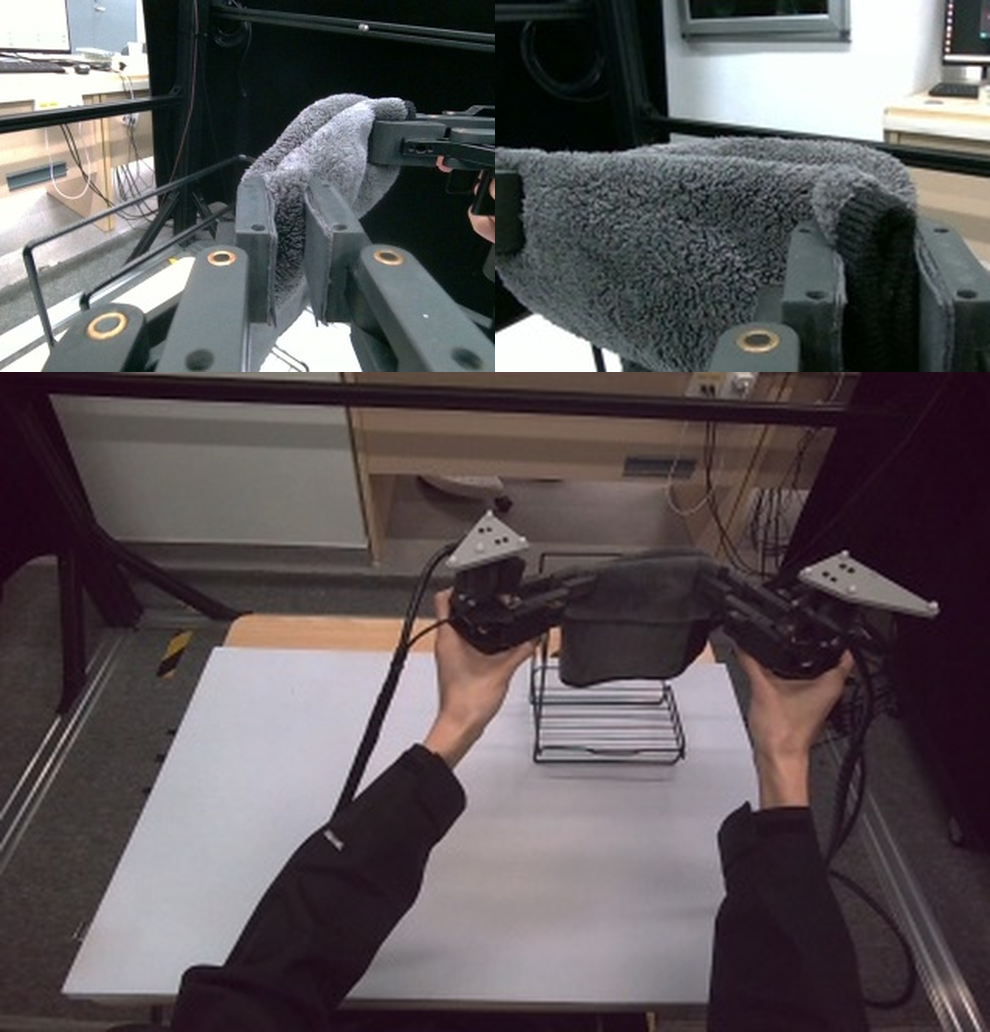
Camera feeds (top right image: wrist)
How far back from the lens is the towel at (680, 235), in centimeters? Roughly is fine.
I'd say 13 centimeters.
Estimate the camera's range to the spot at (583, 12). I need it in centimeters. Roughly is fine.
Roughly 158 centimeters.
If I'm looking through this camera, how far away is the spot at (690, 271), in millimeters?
Its depth is about 126 millimeters.
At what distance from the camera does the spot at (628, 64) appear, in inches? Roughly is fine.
I'd say 64 inches.
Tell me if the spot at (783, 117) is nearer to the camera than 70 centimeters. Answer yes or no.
No.
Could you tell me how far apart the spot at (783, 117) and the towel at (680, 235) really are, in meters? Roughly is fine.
Looks like 1.55 meters.
